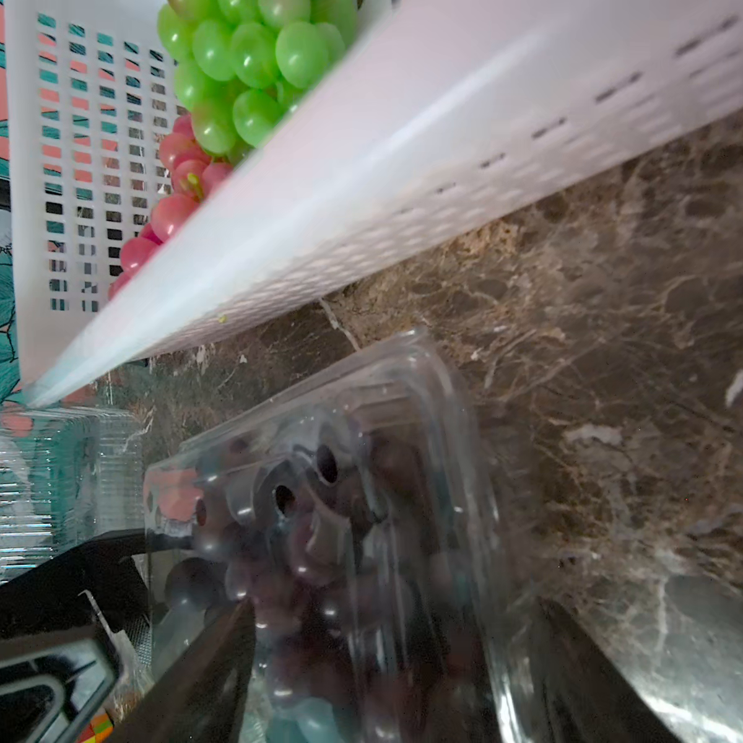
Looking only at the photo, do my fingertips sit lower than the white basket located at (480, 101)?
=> yes
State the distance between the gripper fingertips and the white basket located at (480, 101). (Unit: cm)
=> 9.5
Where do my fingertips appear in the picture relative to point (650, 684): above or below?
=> above
